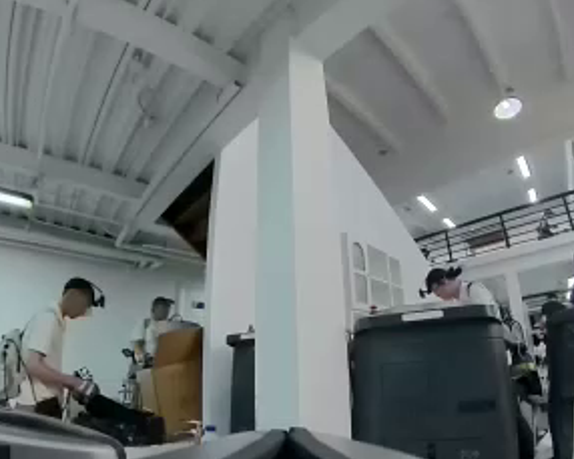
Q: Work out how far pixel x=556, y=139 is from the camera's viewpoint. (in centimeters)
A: Roughly 478.6 cm from the viewpoint.
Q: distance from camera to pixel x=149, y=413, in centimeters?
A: About 144.4 cm from the camera.
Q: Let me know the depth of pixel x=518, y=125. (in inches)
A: 202.1 in, roughly.
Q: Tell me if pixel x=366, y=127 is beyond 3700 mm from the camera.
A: Yes.
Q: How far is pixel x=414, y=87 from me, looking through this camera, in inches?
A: It's 202.3 in away.
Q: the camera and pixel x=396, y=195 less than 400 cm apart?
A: No.
